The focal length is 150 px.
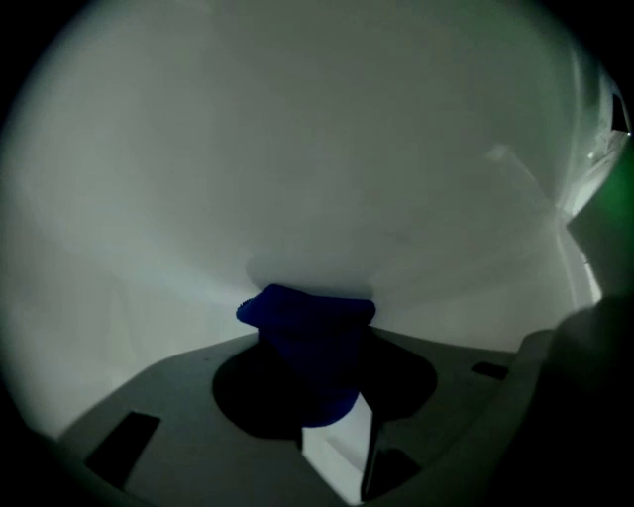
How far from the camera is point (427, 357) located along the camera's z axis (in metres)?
0.052

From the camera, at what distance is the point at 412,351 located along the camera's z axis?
0.059m
